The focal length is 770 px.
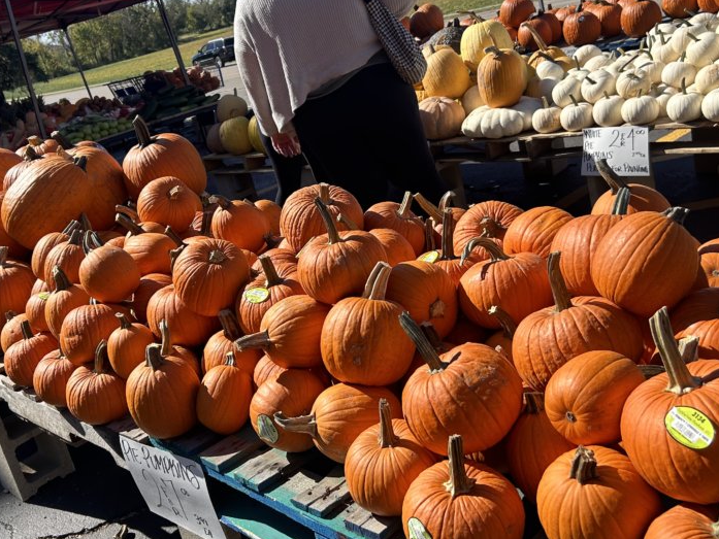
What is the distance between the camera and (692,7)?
6.87m

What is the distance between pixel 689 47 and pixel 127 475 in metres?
4.11

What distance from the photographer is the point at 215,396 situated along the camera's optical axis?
2.28 metres

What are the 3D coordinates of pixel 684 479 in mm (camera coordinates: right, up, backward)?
(567, -367, -1416)

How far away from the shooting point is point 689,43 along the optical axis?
4989 mm

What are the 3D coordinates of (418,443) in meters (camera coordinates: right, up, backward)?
(0.13, -0.40, -1.82)

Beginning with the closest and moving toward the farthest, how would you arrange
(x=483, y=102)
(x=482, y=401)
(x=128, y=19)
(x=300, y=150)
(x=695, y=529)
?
(x=695, y=529), (x=482, y=401), (x=300, y=150), (x=483, y=102), (x=128, y=19)

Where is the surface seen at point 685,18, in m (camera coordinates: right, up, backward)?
(2.82, 2.19, -6.83)

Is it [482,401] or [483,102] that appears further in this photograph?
[483,102]

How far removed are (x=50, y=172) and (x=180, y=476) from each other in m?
1.66

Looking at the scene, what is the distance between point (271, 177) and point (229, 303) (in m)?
6.01

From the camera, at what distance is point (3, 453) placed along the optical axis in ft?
11.8

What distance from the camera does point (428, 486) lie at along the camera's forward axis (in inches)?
66.2

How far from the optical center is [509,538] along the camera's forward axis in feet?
5.29

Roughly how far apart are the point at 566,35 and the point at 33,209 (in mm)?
5443

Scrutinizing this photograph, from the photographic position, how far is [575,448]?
1.67 m

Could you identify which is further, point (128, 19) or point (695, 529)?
point (128, 19)

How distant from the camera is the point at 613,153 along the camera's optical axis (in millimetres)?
4233

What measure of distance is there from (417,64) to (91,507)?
258cm

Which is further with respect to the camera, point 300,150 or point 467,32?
point 467,32

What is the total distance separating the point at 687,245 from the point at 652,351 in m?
0.26

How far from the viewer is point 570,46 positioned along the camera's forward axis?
704 cm

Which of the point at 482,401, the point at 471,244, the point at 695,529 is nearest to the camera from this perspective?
the point at 695,529
